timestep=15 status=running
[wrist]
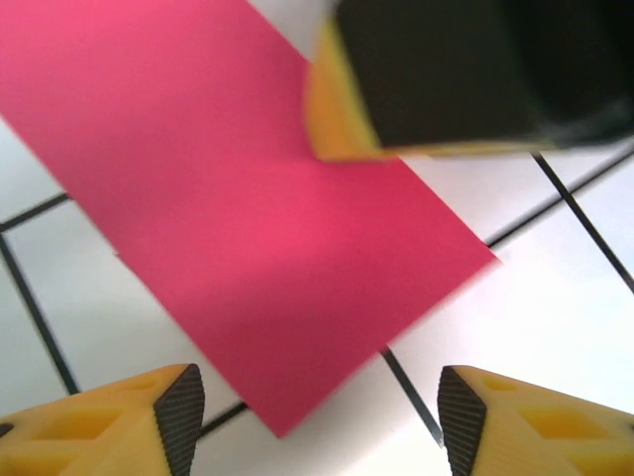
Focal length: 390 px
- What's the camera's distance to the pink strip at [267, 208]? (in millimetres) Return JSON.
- {"result_mm": 150}
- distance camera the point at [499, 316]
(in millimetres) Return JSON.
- {"result_mm": 150}
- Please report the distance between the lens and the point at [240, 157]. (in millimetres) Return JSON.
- {"result_mm": 154}
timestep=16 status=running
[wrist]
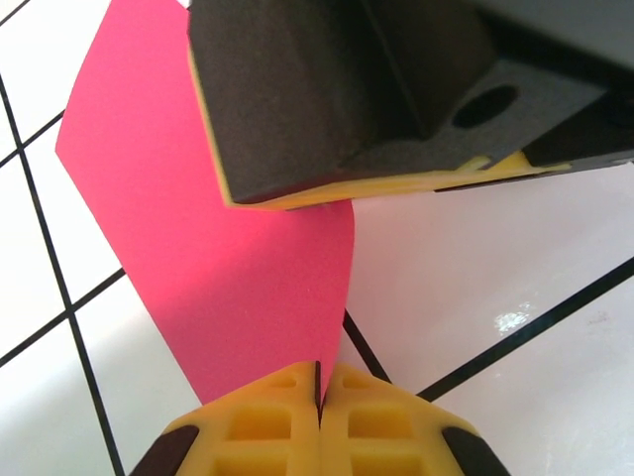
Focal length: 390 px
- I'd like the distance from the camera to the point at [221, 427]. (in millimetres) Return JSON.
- {"result_mm": 64}
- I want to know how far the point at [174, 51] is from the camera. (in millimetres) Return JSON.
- {"result_mm": 170}
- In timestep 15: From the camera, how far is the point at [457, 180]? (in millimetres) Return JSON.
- {"result_mm": 160}
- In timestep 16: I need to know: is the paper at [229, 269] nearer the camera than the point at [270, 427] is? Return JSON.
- {"result": false}
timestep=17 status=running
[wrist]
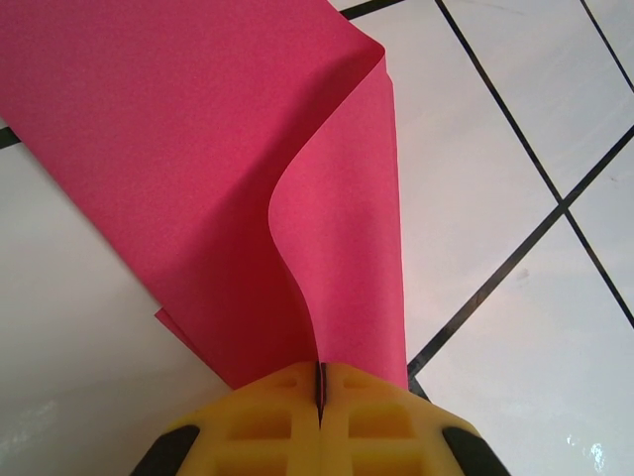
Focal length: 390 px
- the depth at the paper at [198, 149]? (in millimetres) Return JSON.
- {"result_mm": 96}
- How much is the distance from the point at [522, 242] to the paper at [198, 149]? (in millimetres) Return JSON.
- {"result_mm": 115}
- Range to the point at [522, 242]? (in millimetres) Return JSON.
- {"result_mm": 140}
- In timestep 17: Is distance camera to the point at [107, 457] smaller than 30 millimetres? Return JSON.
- {"result": false}
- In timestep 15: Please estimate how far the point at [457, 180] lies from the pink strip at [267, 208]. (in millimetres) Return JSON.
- {"result_mm": 78}
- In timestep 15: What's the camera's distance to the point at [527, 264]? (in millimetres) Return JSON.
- {"result_mm": 155}
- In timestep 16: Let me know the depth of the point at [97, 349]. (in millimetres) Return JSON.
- {"result_mm": 157}
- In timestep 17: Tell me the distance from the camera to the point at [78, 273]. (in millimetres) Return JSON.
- {"result_mm": 82}
